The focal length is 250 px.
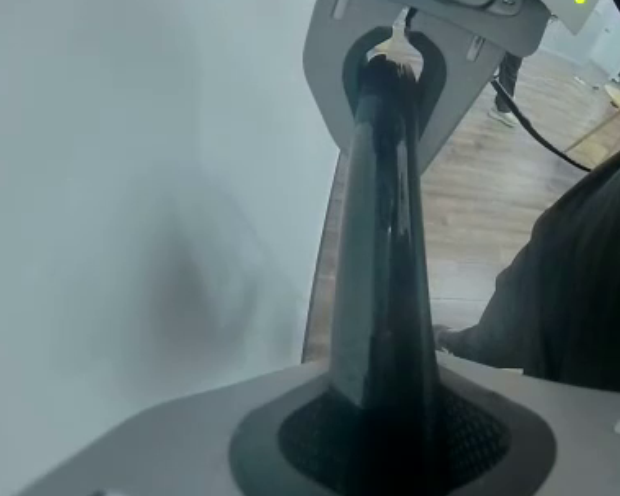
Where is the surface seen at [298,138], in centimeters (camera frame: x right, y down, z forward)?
(-4.3, -31.2, 68.8)

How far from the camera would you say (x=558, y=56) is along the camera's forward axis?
2.321 meters

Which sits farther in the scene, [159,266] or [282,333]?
[282,333]

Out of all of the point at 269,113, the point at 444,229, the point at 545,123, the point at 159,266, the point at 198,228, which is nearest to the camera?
the point at 159,266

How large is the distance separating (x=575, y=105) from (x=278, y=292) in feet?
11.916

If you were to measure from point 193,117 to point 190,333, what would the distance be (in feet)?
0.908

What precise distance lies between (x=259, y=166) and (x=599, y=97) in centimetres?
481.0

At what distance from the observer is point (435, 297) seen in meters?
0.958

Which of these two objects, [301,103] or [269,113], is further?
[301,103]

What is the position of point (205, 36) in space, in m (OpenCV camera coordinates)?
(-0.150, -0.257, 0.259)

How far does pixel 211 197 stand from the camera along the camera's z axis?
1.187 feet

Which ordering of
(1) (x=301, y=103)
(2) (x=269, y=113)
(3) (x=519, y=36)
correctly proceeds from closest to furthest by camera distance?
(3) (x=519, y=36) → (2) (x=269, y=113) → (1) (x=301, y=103)

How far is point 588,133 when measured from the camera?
0.931 m

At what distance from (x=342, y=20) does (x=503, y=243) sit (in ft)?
4.344

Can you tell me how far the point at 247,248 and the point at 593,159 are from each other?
1991 mm

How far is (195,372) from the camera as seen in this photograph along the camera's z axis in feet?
1.132

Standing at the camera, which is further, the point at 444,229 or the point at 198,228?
the point at 444,229

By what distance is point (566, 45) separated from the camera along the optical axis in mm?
2082

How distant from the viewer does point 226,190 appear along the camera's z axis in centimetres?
39.5

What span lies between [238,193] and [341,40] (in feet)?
1.140

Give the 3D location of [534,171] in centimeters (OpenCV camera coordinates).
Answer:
(149.5, -53.7, 118.5)

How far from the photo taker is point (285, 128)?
0.585m

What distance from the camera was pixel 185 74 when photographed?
255 millimetres
